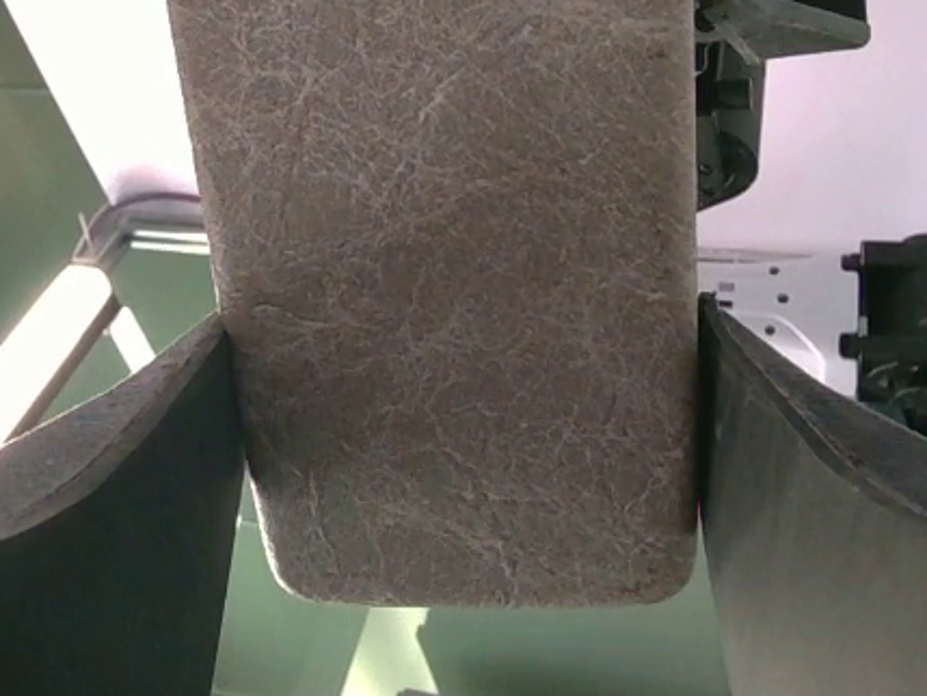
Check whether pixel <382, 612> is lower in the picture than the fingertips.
Yes.
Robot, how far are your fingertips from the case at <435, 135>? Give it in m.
0.042 metres.
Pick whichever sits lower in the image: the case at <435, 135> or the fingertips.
The fingertips.
